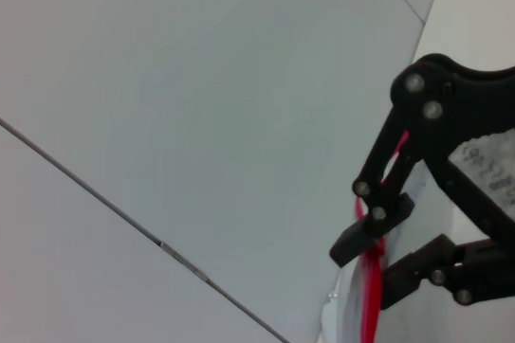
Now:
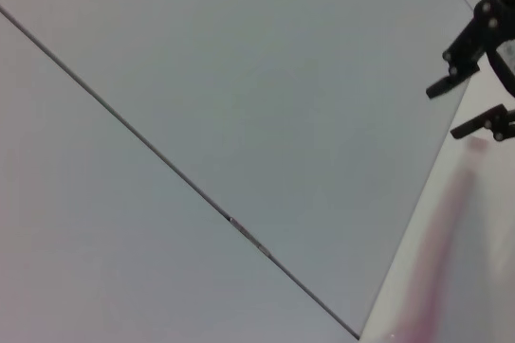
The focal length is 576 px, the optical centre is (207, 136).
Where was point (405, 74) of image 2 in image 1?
[343, 72]
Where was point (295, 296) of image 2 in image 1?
[237, 322]
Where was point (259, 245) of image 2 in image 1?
[195, 270]
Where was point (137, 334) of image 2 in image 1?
out of view
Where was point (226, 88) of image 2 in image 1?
[150, 97]
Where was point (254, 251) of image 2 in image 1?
[190, 277]
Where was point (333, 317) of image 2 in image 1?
[279, 341]
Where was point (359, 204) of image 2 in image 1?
[302, 214]
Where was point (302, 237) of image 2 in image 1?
[242, 256]
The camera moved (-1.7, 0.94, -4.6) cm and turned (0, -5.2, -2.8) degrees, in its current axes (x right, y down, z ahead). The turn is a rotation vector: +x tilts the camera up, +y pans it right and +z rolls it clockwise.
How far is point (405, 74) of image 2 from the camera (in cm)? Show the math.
In image 1: (343, 72)
Lens distortion: small
Without the rotation = (343, 72) rotated by (0, 5.2, 2.8) degrees = (403, 79)
Shift in y = 79 − 74 = 5 px, too small to triangulate
Estimated depth ≈ 58.0 cm
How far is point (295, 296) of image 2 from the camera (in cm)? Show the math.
In image 1: (237, 322)
Lens distortion: small
Without the rotation = (237, 322) rotated by (0, 5.2, 2.8) degrees = (281, 326)
Shift in y = 326 − 296 = 30 px
Pixels from centre = 326 − 136 = 190 px
Depth = (focal length × move down − pixels from centre × move ahead) / shift = (576 × 0.94 − 190 × (-4.6)) / 30 = (541.44 − (-874)) / 30 = 1415.44 / 30 = 47.2 cm
